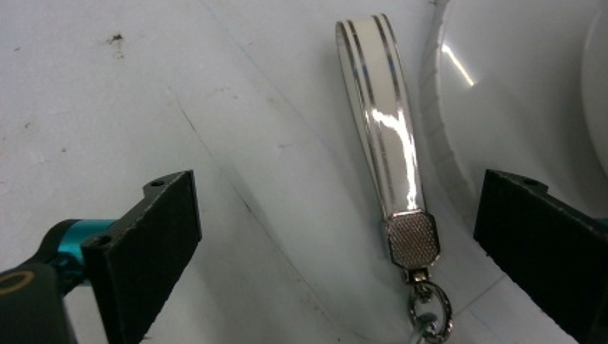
depth to the white bowl near column 516, row 93	4 inches.
farther target (pixel column 580, row 317, pixel column 194, row 288)	Pixel column 194, row 288.
camera depth of the glossy white key strap near column 383, row 122	4 inches.
pixel column 568, row 58 depth	4 inches.
closest to lens, pixel column 81, row 129 or pixel column 396, row 324	Pixel column 396, row 324.
